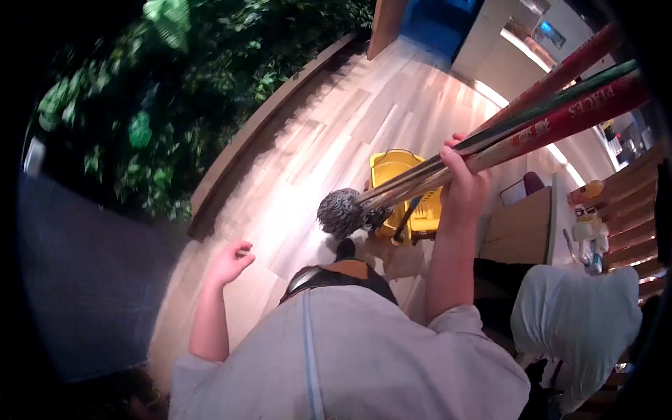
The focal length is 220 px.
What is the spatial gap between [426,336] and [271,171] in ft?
5.321

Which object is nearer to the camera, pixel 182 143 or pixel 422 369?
pixel 422 369

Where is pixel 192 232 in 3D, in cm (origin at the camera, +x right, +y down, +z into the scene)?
(-114.0, 16.6, 131.5)

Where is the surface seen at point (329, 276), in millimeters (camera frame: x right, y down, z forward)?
(-40, 174, 546)

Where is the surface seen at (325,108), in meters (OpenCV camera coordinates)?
(-0.178, -0.958, 1.870)

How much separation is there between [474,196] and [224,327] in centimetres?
54.4

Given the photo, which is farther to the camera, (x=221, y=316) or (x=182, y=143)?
(x=182, y=143)

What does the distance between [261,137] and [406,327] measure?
1.727 metres

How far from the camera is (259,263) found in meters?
1.368

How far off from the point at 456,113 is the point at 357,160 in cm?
124.4

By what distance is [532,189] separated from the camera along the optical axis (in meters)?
1.271

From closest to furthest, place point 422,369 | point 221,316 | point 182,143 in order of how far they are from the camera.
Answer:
1. point 422,369
2. point 221,316
3. point 182,143

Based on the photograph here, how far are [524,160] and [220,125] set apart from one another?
119.32 inches

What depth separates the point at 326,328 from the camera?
252 mm

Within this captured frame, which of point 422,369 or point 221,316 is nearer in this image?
point 422,369

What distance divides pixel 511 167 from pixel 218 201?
9.143ft

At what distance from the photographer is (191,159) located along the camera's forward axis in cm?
88.2

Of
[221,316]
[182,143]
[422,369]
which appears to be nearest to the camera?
[422,369]

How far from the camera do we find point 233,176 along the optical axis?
148.7 cm

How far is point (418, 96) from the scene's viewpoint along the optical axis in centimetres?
199.2

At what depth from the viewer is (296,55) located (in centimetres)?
116.6

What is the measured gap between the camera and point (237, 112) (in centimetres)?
102.9

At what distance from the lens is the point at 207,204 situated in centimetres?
135.2
